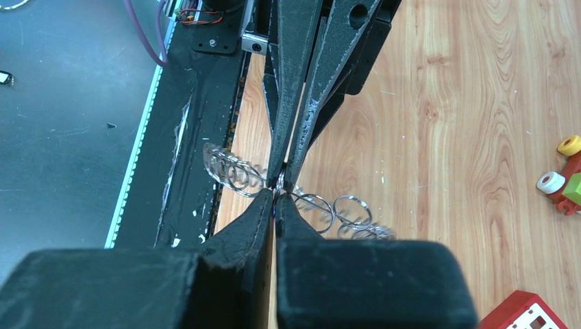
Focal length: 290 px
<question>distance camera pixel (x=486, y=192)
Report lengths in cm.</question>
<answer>38.5 centimeters</answer>
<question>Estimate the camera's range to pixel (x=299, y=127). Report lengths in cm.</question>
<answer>12.9 centimeters</answer>
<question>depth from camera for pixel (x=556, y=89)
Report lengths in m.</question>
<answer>0.424 meters</answer>
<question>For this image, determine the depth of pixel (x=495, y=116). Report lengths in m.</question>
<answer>0.415 meters</answer>
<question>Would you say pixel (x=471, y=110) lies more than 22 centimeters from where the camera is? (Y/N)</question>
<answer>Y</answer>
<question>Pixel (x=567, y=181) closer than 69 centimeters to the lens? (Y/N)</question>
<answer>Y</answer>
